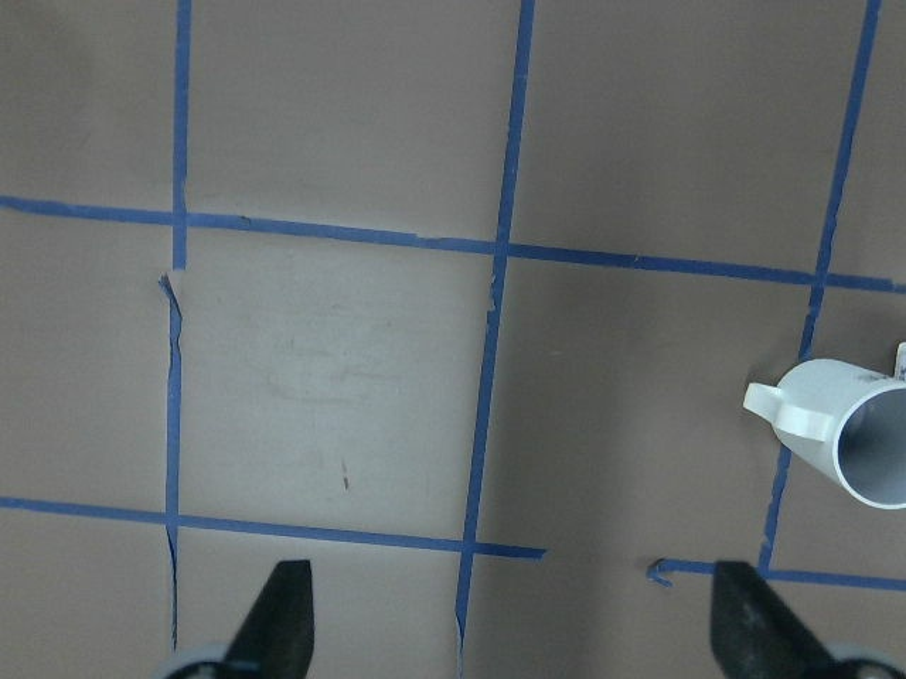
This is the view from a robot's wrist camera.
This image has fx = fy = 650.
What is the fingertip distance to the cup at (835, 410)? (Unit: m) Number only.
=> 0.357
